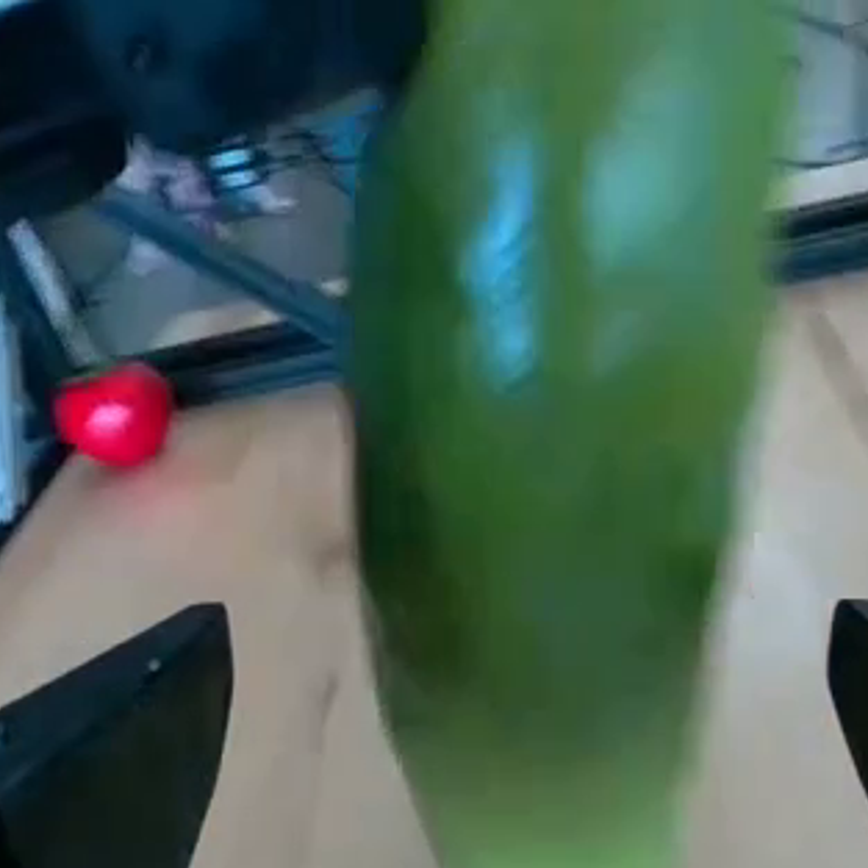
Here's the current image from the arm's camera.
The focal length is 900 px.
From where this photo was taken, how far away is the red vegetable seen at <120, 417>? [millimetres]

549

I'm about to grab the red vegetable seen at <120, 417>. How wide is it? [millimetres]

68

